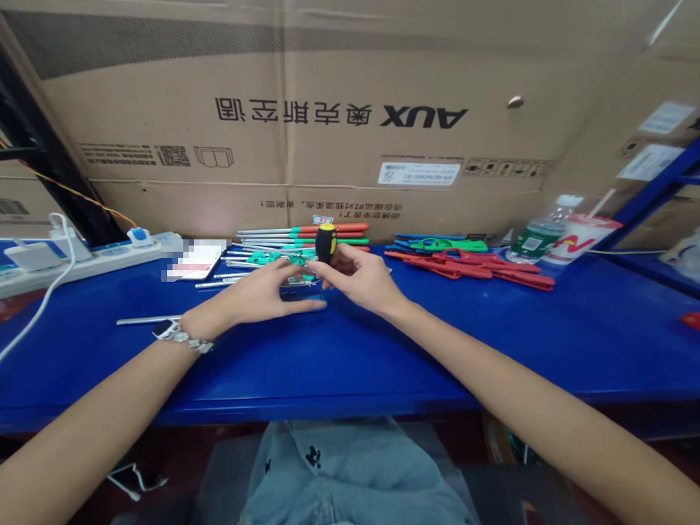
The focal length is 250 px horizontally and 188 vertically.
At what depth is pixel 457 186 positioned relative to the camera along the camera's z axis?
1.635 ft

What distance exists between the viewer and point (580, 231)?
540 millimetres

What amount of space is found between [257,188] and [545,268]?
2.222 feet

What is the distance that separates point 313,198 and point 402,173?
174mm

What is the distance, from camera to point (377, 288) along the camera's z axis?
11.44 inches

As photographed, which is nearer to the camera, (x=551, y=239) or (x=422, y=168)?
(x=422, y=168)

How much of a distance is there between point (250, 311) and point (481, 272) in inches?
16.50

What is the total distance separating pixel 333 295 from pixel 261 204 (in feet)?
0.926

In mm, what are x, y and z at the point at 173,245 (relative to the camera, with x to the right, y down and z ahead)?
(-334, -42, 430)

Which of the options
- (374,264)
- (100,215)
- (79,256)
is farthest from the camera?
(100,215)

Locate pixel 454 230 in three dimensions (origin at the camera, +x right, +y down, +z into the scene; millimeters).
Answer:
(236, -96, 596)

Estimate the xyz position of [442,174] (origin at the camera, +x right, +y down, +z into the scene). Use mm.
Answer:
(167, -216, 472)

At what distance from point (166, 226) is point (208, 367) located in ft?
1.273

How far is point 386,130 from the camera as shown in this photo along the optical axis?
1.309 ft

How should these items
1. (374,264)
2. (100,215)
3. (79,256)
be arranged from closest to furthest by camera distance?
(374,264), (79,256), (100,215)

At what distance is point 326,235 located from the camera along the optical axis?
278 millimetres

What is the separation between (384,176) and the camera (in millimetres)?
460

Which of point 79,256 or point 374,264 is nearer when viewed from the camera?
point 374,264

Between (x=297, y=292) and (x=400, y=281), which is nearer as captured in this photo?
(x=297, y=292)

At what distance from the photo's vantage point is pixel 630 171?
550mm

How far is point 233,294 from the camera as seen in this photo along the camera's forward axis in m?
0.267

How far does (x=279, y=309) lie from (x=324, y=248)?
10.8 cm

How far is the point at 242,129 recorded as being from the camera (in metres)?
0.364
